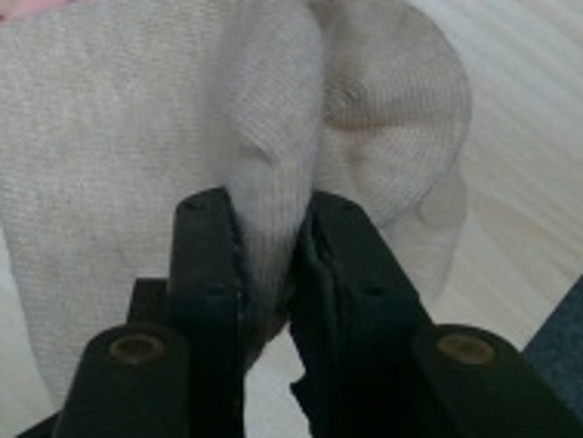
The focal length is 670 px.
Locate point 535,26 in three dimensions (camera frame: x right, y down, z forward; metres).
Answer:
(0.098, -0.079, 0.285)

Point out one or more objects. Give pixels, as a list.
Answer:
- beige sock (171, 124)

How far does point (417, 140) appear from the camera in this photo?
13.1cm

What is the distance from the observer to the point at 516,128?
11.42 inches

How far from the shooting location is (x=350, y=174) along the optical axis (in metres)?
0.135

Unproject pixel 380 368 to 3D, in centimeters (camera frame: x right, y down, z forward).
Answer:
(1.0, 1.7, 7.9)

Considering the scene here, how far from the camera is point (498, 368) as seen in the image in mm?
72

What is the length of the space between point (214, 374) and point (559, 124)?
253 mm

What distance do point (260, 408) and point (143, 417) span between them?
0.244 m

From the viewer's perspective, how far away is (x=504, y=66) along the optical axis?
0.937 feet

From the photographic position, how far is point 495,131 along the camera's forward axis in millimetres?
289

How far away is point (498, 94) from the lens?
287 mm

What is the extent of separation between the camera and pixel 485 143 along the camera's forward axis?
0.949ft

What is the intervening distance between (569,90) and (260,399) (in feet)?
0.599
